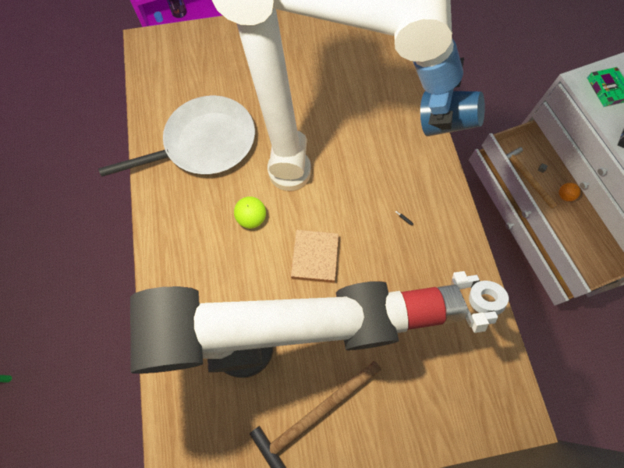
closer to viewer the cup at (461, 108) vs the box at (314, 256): The cup.
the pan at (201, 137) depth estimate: 1180 millimetres.
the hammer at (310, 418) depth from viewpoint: 915 millimetres.
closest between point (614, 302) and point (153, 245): Point (153, 245).
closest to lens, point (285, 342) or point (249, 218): Point (285, 342).
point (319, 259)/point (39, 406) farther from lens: Point (39, 406).
